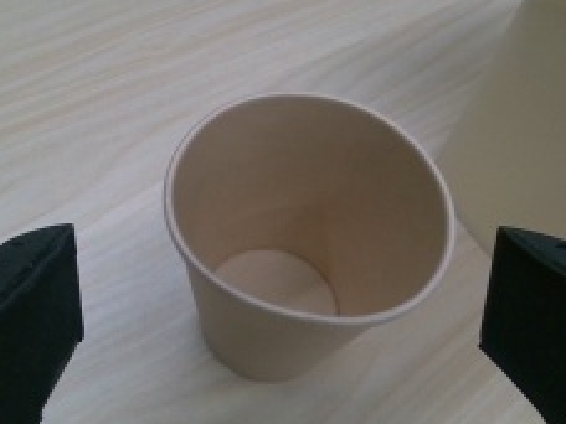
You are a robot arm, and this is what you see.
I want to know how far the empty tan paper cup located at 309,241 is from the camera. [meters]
about 0.211 meters
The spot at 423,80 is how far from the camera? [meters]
about 0.292 meters
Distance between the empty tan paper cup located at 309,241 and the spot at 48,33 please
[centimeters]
about 17.9 centimeters
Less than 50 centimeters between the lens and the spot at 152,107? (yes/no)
yes
